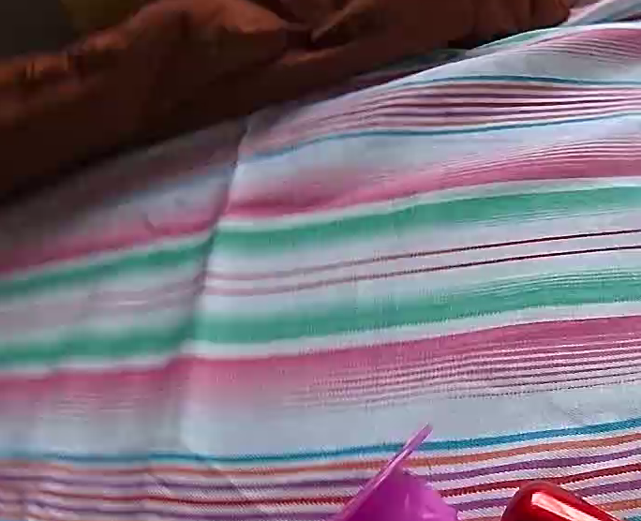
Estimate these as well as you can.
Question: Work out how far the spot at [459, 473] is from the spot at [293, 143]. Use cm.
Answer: 17.5 cm

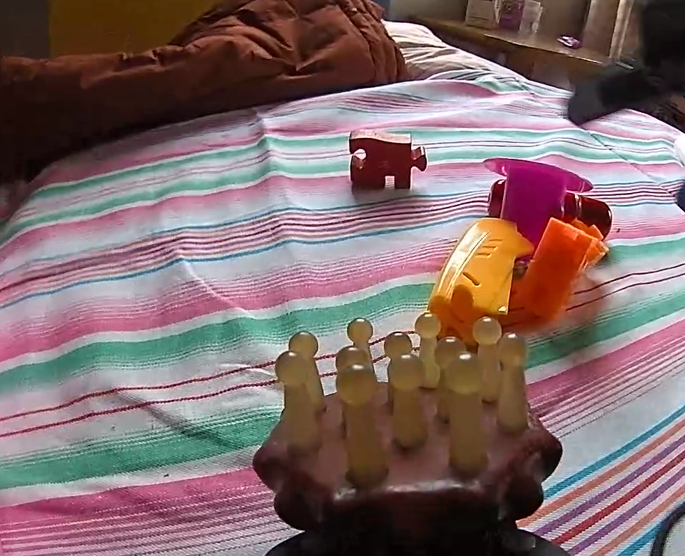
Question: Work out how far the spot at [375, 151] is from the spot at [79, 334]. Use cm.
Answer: 18.2 cm

